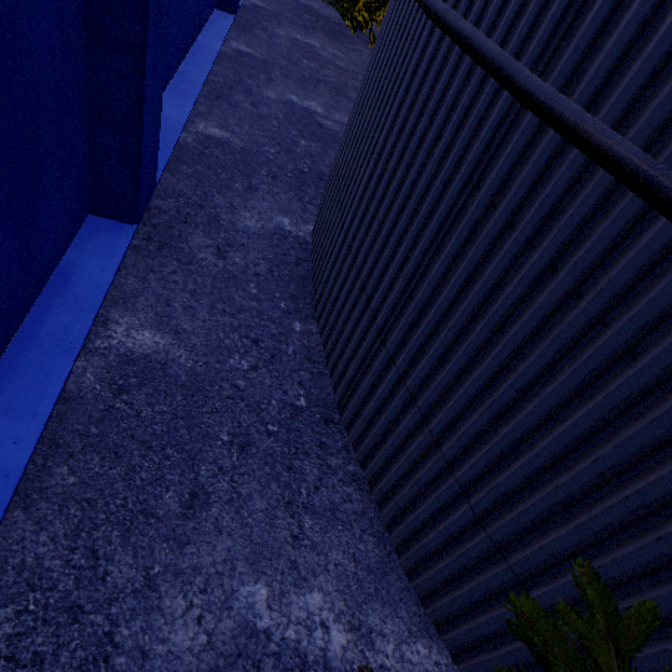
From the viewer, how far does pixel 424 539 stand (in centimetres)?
324

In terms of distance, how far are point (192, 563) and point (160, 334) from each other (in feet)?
6.88

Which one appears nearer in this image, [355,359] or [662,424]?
[662,424]

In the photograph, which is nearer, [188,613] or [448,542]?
[188,613]

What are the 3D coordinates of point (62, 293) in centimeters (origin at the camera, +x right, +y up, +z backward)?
(-248, 38, -413)

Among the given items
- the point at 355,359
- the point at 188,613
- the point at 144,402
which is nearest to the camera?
the point at 188,613

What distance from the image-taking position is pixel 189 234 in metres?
5.46

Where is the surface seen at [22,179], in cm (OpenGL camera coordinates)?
(-225, 111, -330)

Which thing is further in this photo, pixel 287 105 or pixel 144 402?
pixel 287 105

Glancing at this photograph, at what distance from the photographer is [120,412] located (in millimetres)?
3541

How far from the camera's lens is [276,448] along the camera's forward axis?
3819 mm

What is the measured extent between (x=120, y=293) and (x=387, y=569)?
3409mm

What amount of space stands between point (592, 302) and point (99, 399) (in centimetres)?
335

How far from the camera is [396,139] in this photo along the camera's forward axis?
3.86 m

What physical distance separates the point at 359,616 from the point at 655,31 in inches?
135

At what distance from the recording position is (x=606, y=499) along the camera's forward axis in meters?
2.19

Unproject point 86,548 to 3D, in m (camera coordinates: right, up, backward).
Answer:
(-1.58, -1.35, -2.79)

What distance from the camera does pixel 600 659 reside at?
142 centimetres

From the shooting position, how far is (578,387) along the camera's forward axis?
89.9 inches

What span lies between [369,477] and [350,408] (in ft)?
2.03

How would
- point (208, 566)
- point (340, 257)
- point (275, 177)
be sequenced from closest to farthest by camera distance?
point (208, 566) < point (340, 257) < point (275, 177)

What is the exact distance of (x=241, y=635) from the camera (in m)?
2.76

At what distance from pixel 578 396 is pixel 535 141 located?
128 cm
